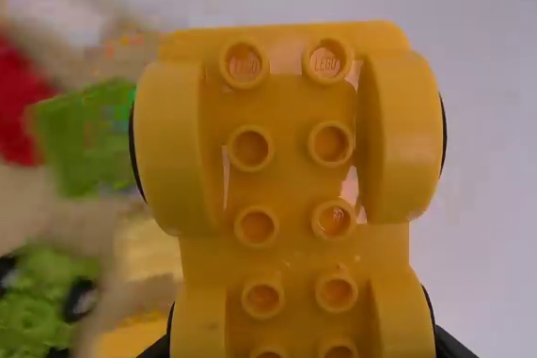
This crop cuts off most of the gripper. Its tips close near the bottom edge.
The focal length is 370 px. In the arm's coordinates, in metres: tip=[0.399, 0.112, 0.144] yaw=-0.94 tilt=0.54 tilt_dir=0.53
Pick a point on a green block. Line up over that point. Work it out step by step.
Green block: at (87, 136)
Going straight down, the gripper lands at: (304, 348)
Error right in the picture ≈ -0.123 m
Error up in the picture ≈ 0.092 m
Picture right, in the arm's axes = (cos(yaw), sin(yaw)) = (cos(-0.94), sin(-0.94)) = (0.590, -0.808)
Picture up, in the arm's axes = (-sin(yaw), cos(yaw)) = (0.808, 0.590)
Move = error right × picture right + error up × picture up = -0.123 × (0.590, -0.808) + 0.092 × (0.808, 0.590) = (0.002, 0.154) m
New position = tip + move = (0.399, 0.112) + (0.002, 0.154) = (0.401, 0.266) m
Length of the move = √(0.002² + 0.154²) = 0.154 m
Lined up already (within 0.02 m)? 0.154 ≥ 0.02, so no
